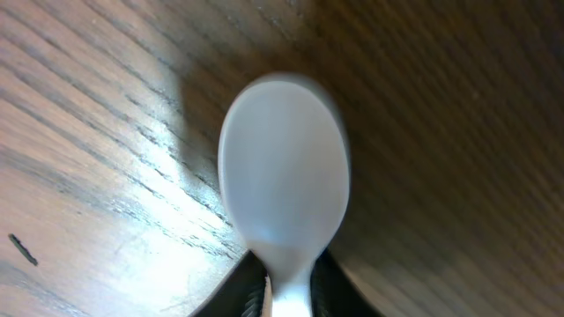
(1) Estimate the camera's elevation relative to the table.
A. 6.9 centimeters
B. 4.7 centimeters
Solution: A. 6.9 centimeters
